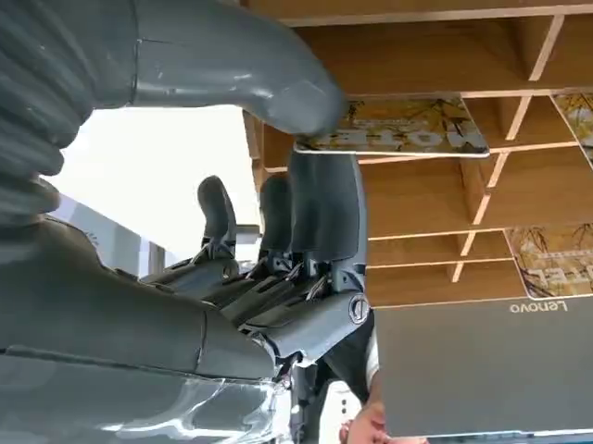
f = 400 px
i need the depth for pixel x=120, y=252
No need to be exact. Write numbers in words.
one hundred forty-six centimetres
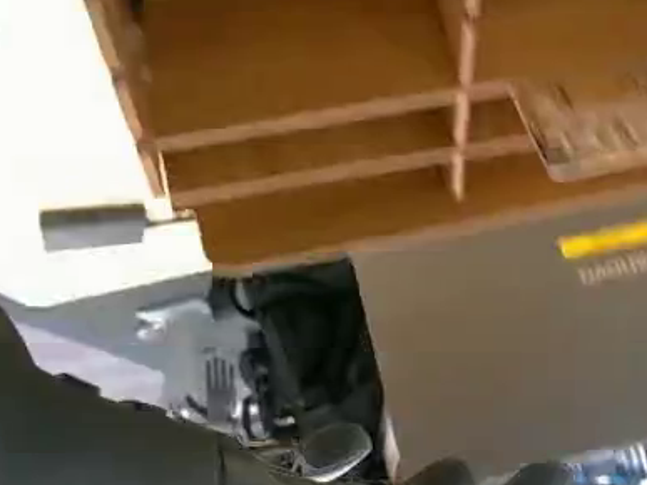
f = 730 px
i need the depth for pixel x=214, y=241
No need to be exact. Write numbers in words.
twenty-nine centimetres
